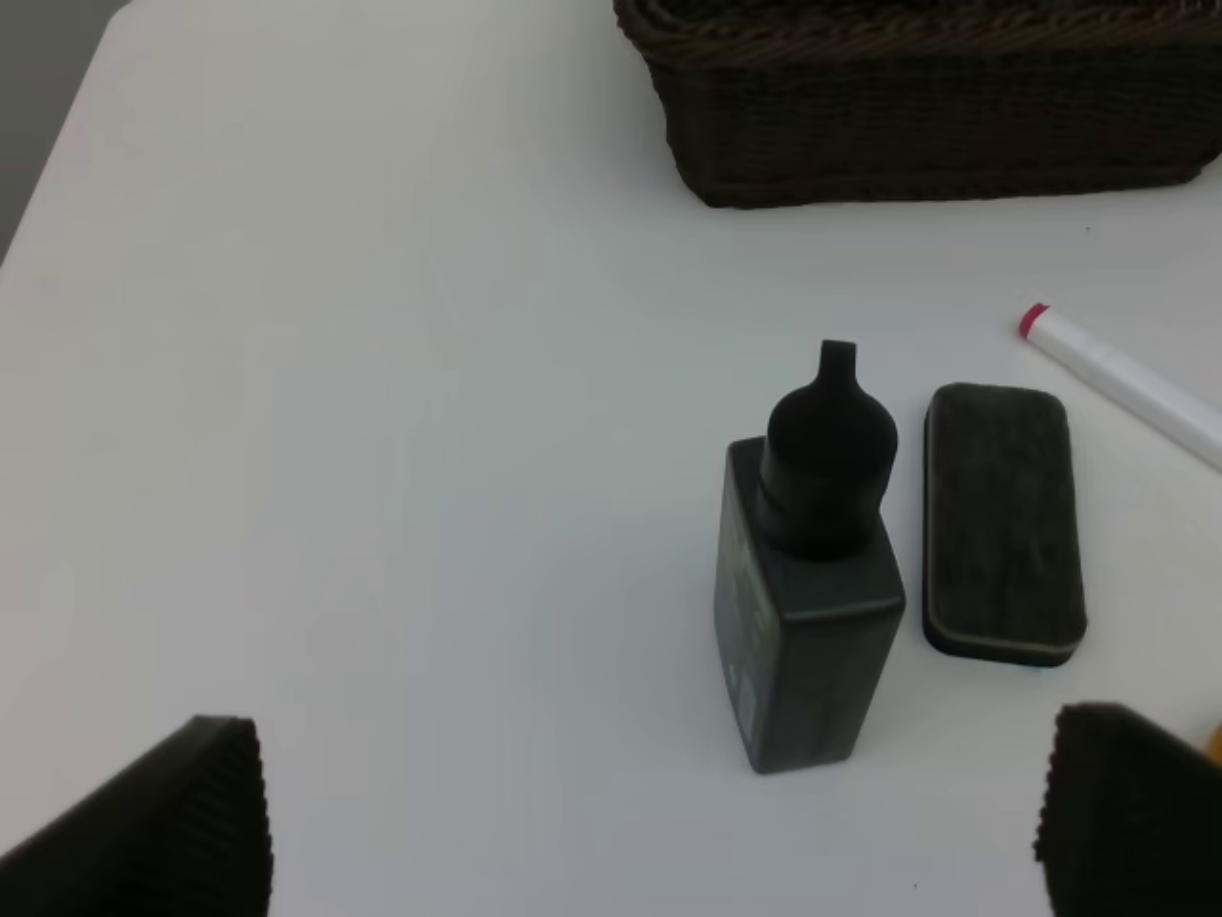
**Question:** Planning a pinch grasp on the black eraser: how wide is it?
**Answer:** Edge to edge, the black eraser spans 5.2 cm.

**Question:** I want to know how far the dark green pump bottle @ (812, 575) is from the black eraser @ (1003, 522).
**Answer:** A straight line from the dark green pump bottle to the black eraser would be 13.7 cm long.

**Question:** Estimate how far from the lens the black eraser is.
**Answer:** The z-distance from the camera to the black eraser is 40.8 cm.

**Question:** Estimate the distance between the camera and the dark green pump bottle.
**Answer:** The estimated depth of the dark green pump bottle from the camera is 30.0 cm.

